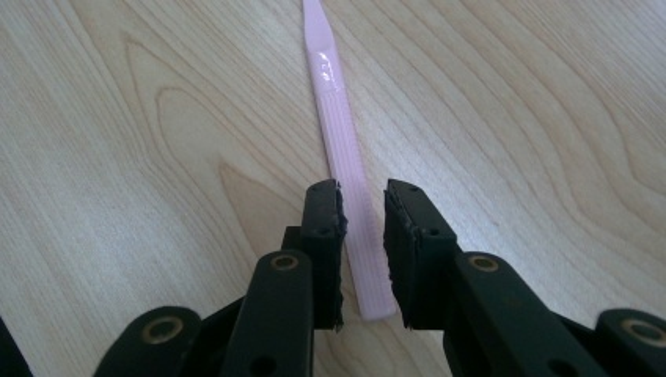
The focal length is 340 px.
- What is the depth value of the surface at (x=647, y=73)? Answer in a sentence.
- The range from the camera to the surface at (x=647, y=73) is 13.6 cm.
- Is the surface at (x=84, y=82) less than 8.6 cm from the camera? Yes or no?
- No.
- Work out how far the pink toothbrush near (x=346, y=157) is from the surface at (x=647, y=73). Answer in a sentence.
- Measured in 3D, the distance from the pink toothbrush near (x=346, y=157) to the surface at (x=647, y=73) is 12.6 cm.
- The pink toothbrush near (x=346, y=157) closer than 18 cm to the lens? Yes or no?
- Yes.
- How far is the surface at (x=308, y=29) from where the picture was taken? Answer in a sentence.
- The scene depth at the surface at (x=308, y=29) is 14.3 cm.
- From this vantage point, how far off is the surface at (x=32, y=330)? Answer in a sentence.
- Looking through the camera, the surface at (x=32, y=330) is about 12.9 cm away.
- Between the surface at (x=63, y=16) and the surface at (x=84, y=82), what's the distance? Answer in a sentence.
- The surface at (x=63, y=16) and the surface at (x=84, y=82) sit about 3.3 cm from each other.
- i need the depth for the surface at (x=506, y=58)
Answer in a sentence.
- From where the picture was taken, the surface at (x=506, y=58) is about 13.9 cm away.
